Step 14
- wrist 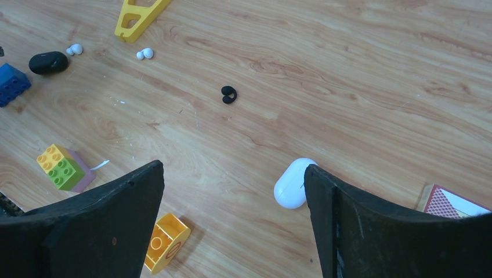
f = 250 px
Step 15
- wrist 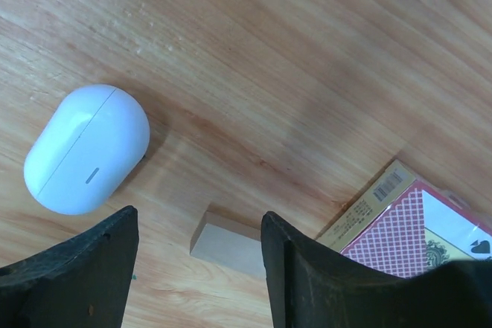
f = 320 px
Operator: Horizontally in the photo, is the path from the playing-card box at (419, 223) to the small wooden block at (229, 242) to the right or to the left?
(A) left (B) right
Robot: A
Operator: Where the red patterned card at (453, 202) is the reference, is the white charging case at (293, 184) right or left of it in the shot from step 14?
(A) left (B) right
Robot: A
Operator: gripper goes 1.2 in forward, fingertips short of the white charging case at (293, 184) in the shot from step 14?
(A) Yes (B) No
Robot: A
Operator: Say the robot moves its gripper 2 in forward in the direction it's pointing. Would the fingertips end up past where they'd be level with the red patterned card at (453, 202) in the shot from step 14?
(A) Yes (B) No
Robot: A
